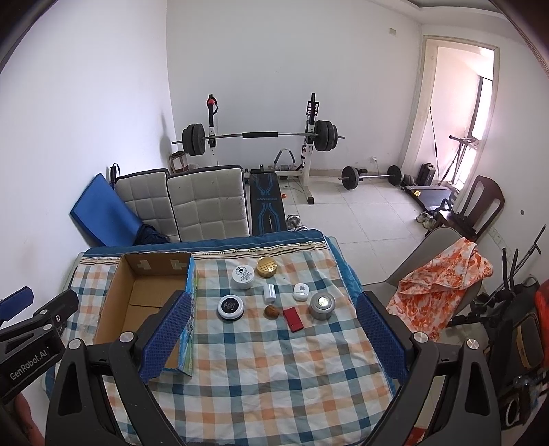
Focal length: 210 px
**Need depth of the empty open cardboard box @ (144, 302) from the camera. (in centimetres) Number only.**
56.8

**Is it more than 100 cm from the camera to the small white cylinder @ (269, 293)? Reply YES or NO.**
NO

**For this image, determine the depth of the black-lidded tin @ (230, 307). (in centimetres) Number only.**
57.2

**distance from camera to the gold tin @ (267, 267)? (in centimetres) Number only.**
67.7

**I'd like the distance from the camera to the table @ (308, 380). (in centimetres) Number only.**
43.2

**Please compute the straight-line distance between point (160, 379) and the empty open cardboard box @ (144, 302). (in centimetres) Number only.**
26.3

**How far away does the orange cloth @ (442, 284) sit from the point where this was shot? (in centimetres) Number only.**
66.8

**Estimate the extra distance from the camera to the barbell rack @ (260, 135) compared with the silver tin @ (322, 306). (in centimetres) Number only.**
137.3

